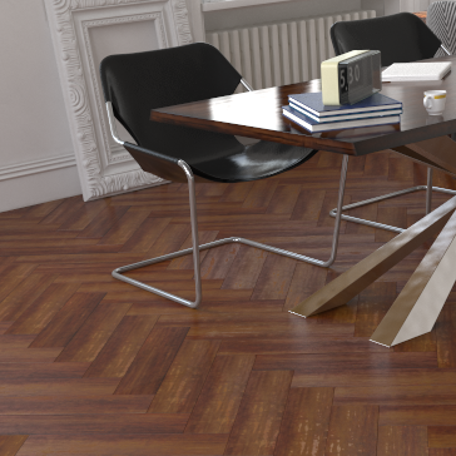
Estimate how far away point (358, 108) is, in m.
3.280
